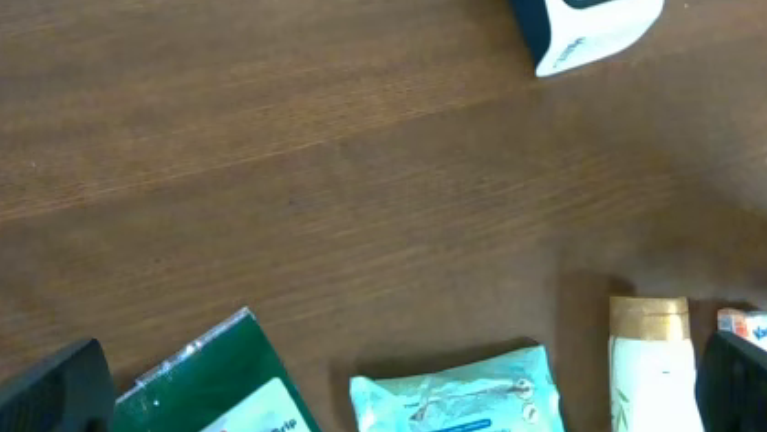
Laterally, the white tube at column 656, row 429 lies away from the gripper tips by 149 millimeters right.
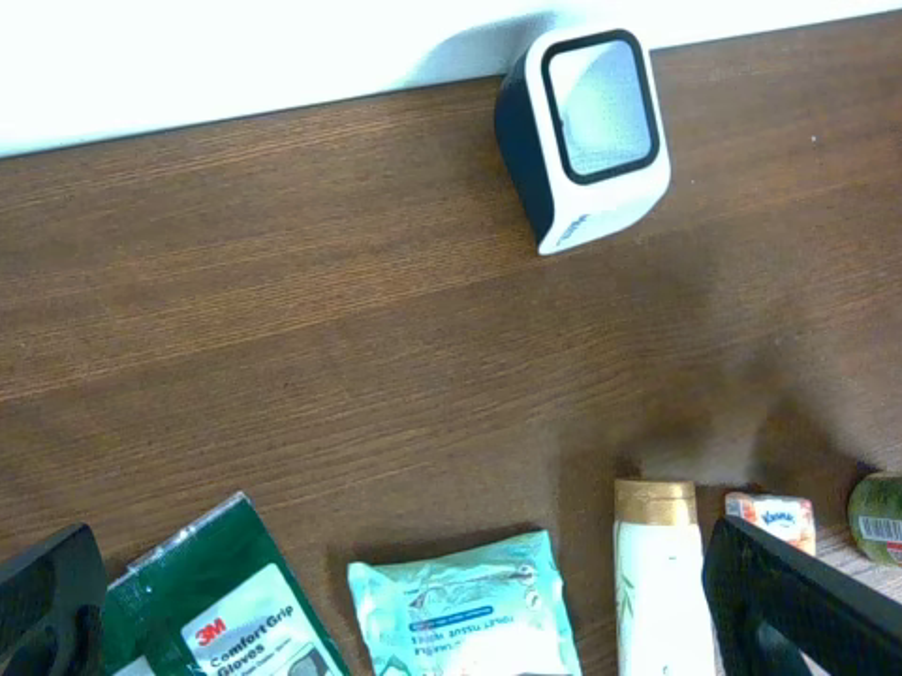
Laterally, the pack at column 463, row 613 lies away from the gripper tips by 31 millimeters right.
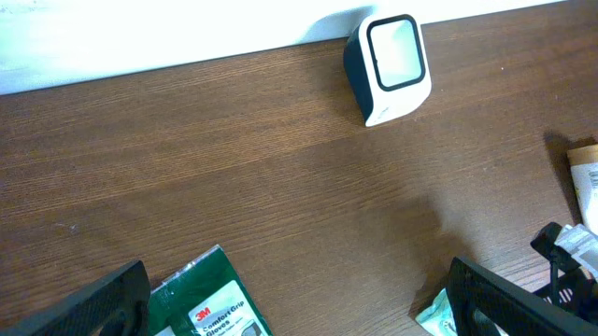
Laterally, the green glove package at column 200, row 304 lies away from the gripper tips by 111 millimeters left.
